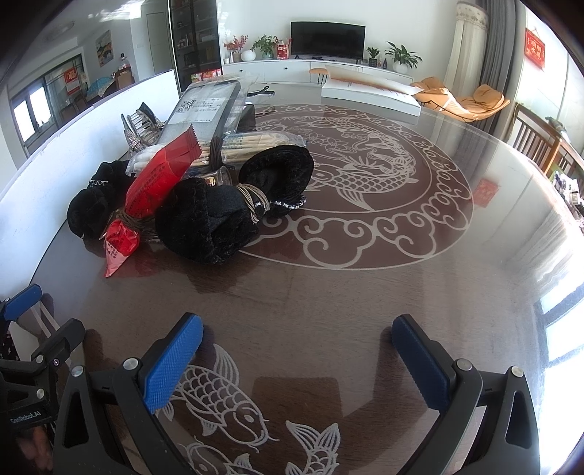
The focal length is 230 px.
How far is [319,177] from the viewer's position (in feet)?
0.624

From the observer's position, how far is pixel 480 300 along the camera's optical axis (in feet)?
0.382

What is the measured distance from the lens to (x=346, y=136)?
0.809ft

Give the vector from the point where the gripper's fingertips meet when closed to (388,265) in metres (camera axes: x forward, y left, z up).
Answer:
(0.007, -0.058, 0.027)

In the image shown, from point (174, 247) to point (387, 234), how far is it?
14.1 cm

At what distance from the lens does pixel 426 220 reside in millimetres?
161

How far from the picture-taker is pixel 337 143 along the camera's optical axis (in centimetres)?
23.4

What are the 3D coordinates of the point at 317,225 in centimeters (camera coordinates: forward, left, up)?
(15.6, -1.5, 1.8)

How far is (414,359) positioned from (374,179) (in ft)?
0.528

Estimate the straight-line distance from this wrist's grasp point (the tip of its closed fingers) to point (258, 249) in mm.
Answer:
48

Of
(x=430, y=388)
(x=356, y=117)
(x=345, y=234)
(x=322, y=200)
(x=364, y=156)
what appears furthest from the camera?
(x=356, y=117)

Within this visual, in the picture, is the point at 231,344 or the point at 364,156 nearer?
the point at 231,344

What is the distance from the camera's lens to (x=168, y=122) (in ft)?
0.603

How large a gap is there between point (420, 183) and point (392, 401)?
193 millimetres

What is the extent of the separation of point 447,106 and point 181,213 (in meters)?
2.044

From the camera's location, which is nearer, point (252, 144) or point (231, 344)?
point (231, 344)

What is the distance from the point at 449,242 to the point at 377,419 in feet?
0.450

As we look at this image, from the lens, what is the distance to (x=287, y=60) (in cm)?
196.7

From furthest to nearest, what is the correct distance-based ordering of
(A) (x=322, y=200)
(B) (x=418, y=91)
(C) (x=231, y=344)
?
(B) (x=418, y=91), (A) (x=322, y=200), (C) (x=231, y=344)

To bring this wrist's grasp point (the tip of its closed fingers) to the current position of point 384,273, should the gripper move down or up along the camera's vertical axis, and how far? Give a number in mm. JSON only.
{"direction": "up", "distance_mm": 22}

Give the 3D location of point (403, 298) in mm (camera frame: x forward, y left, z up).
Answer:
(122, -64, -28)

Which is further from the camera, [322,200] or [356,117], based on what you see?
[356,117]

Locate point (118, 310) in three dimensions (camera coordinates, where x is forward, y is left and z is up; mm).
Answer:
(113, 119, -40)

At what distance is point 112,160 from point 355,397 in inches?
15.65

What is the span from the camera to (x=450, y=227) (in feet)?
0.515

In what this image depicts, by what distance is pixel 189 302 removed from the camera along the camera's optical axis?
0.120 metres

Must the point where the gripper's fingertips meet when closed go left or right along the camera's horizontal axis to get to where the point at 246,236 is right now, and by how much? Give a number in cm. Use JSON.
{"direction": "left", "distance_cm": 3.0}
